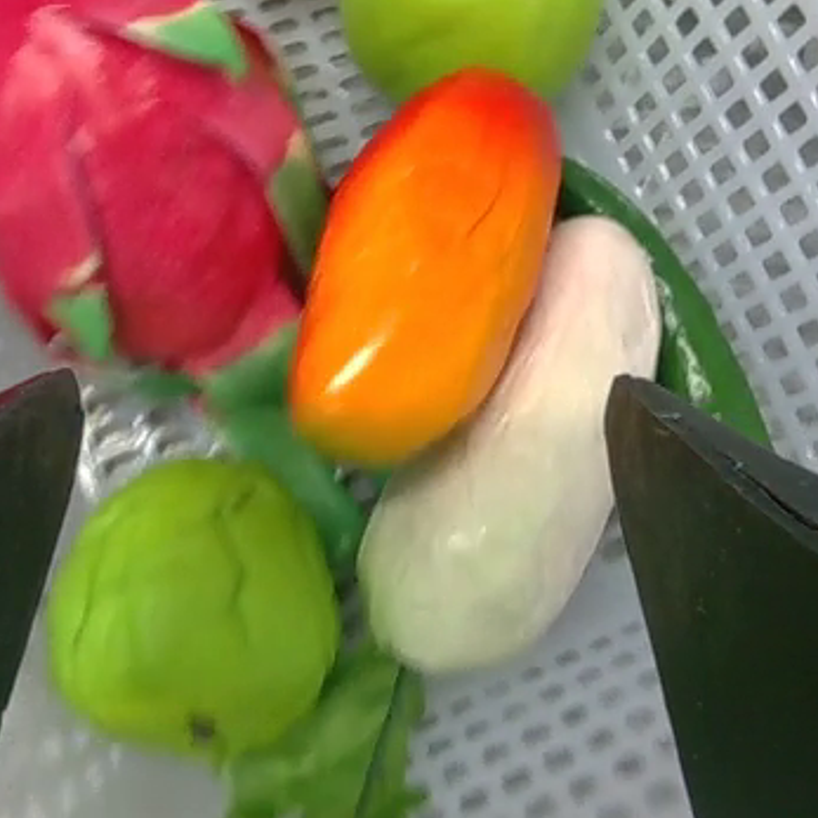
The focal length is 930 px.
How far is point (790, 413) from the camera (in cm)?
27.0
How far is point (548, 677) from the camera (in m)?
0.234
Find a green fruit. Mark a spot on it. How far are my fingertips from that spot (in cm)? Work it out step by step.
Where the fingertips would meet: pixel (338, 400), depth ~ 14.9 cm
Green fruit: pixel (194, 607), depth ~ 19.4 cm
Ahead = object depth - fingertip depth = 19.4 - 14.9 = 4.5 cm
Right of the fingertips ~ -3.2 cm
Down from the fingertips ~ 4.9 cm
Straight-line distance = sqrt(ahead**2 + right**2 + down**2) = sqrt(4.5**2 + (-3.2)**2 + 4.9**2) = 7.4 cm
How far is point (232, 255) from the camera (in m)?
0.215
